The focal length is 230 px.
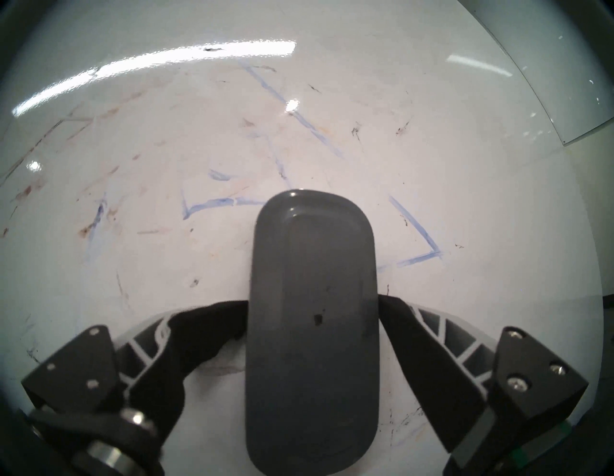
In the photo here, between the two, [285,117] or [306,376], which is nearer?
[306,376]

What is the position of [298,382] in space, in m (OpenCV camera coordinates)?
(-0.002, 0.053, 0.081)

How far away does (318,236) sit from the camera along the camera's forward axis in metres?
0.10

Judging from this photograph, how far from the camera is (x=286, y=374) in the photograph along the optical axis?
8.0cm

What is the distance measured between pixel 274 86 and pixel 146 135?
8.4 cm

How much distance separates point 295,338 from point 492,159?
0.25m

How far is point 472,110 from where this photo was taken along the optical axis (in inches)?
8.51

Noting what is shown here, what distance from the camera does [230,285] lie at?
0.353 feet

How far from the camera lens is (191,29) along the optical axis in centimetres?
13.5

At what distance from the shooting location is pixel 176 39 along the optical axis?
130mm

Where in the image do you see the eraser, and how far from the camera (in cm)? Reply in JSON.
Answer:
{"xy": [312, 299], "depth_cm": 9.0}

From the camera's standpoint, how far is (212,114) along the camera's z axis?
0.410 feet

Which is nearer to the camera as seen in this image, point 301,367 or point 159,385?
point 159,385

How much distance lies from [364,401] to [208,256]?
0.09 meters

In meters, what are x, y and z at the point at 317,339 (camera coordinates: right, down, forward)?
(0.005, 0.039, 0.087)

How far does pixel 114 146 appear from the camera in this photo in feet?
0.34

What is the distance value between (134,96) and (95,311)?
115 mm

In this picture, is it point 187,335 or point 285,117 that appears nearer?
point 187,335
